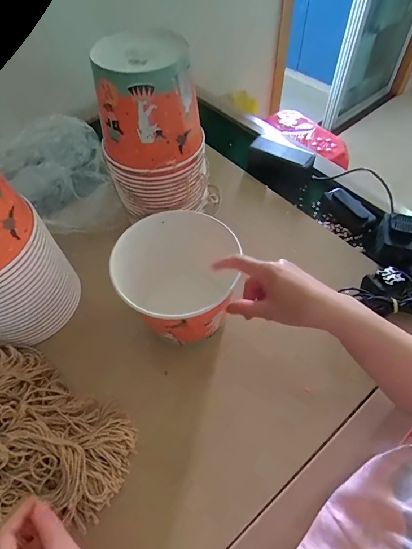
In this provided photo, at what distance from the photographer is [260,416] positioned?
463 millimetres

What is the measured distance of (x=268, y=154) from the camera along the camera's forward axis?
691mm

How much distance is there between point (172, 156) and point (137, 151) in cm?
5.1

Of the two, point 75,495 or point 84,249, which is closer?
point 75,495

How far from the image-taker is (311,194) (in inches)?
26.57

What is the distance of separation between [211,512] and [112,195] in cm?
50.9

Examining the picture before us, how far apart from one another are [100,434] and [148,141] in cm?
39.4

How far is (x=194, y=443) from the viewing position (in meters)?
0.459

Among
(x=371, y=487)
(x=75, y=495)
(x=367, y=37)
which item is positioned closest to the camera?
(x=371, y=487)

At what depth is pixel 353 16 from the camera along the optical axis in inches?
79.29

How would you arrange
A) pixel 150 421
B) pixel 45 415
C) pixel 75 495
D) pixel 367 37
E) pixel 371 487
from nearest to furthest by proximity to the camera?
pixel 371 487
pixel 75 495
pixel 45 415
pixel 150 421
pixel 367 37

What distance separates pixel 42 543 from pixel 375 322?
37.6 cm

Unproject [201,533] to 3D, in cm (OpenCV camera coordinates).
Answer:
(-0.5, 31.7, 41.5)

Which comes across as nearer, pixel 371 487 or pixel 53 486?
pixel 371 487

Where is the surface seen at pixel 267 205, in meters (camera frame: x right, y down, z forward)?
(0.119, -0.133, 0.655)

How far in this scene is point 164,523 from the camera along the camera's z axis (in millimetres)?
416

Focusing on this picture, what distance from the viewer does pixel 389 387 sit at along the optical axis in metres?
0.370

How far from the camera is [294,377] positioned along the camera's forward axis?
46.1 centimetres

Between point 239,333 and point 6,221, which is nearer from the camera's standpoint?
point 6,221

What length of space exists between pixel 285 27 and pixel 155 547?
165.1 cm

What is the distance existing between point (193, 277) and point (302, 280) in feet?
0.724

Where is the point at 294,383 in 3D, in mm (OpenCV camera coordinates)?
(120, 148, 461)

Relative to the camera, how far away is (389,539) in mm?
287
